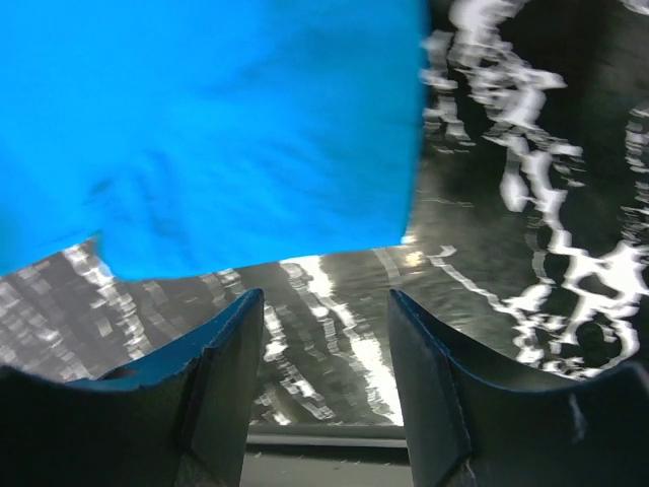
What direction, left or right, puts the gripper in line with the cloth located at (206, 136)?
Left

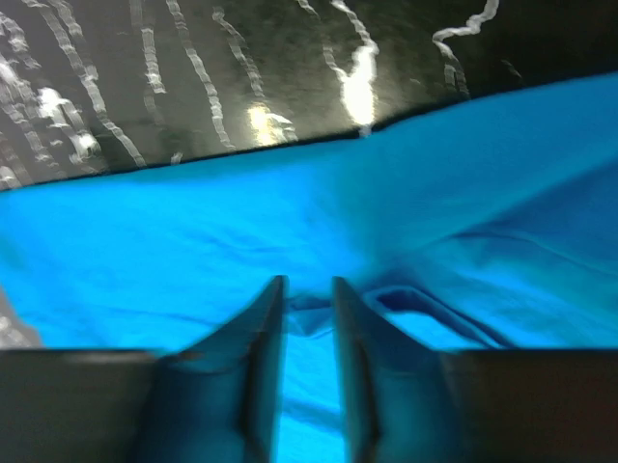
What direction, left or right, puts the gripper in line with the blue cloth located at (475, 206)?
Right

